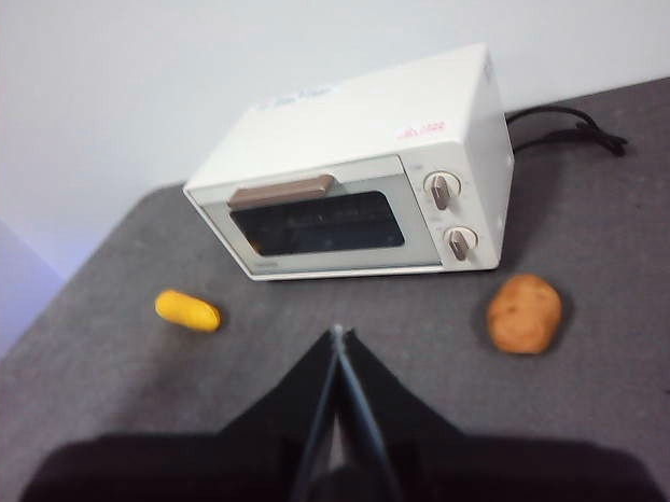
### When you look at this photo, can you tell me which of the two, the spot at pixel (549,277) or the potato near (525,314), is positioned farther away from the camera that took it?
spot at pixel (549,277)

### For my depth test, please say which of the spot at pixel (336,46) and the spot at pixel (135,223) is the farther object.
spot at pixel (135,223)

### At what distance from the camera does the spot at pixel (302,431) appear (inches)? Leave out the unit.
3.1

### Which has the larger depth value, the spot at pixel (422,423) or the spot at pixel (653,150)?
spot at pixel (653,150)

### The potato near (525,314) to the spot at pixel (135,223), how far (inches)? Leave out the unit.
35.6

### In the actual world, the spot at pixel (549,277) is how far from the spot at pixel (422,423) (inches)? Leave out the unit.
20.3

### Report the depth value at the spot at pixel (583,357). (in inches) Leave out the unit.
18.3

